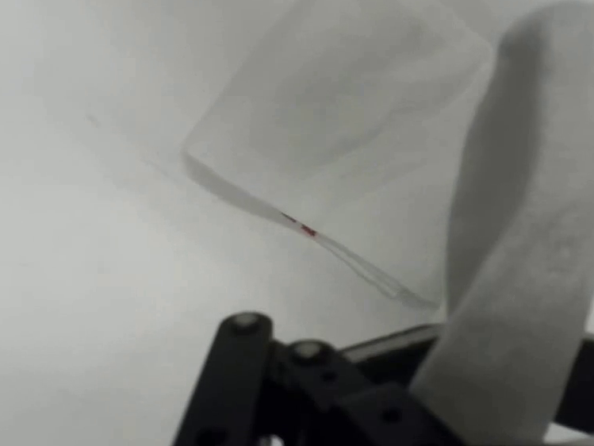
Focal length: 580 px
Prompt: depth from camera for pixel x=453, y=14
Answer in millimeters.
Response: 328 mm

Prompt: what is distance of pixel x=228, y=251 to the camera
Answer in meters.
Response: 0.368 m

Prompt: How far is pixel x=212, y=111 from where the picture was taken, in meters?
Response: 0.344 m

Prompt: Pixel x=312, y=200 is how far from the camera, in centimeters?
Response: 35.6 cm

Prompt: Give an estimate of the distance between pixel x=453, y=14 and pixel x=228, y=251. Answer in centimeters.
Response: 19.4 cm

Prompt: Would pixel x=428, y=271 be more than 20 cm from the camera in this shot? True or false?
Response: true

